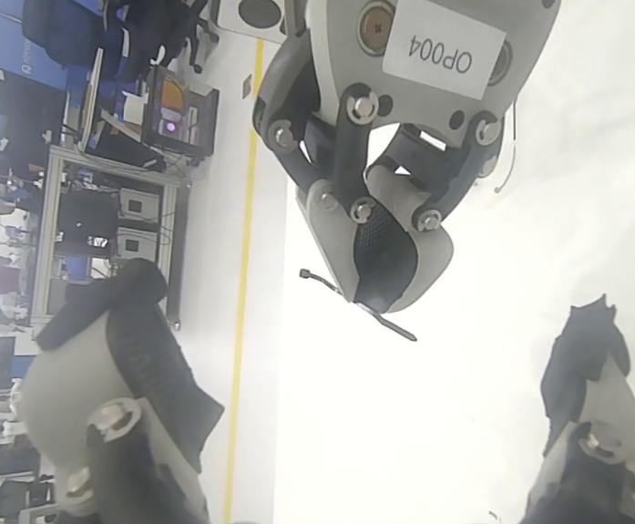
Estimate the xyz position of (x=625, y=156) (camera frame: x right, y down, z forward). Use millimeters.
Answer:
(223, -75, 274)

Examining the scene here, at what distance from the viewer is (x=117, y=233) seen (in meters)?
3.312

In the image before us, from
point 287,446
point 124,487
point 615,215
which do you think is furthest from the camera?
point 287,446

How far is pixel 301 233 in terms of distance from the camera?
25.47 inches

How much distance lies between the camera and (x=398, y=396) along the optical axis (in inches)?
16.73

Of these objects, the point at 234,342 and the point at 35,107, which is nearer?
the point at 234,342

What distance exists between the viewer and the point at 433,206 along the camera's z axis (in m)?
0.137

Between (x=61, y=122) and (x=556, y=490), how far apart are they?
366.6 cm

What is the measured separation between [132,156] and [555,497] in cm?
375.0

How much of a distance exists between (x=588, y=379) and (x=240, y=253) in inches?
99.70

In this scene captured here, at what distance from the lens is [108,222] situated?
3.387m

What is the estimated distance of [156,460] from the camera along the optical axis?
0.075 meters

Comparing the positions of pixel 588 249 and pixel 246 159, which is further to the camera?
pixel 246 159

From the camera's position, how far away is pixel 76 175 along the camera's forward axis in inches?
128.62

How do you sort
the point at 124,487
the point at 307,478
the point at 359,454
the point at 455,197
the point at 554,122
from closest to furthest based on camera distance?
the point at 124,487 → the point at 455,197 → the point at 554,122 → the point at 359,454 → the point at 307,478

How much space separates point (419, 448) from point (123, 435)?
15.00 inches

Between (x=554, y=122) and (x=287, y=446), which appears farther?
(x=287, y=446)

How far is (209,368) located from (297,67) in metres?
2.834

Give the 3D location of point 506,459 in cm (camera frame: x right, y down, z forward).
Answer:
(16.0, 16.8, 31.2)

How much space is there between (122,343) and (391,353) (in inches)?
15.31

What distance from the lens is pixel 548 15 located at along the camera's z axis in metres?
0.116

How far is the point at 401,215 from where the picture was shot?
14.4 cm

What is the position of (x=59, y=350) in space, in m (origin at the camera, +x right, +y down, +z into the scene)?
(-0.051, 0.018, 0.087)
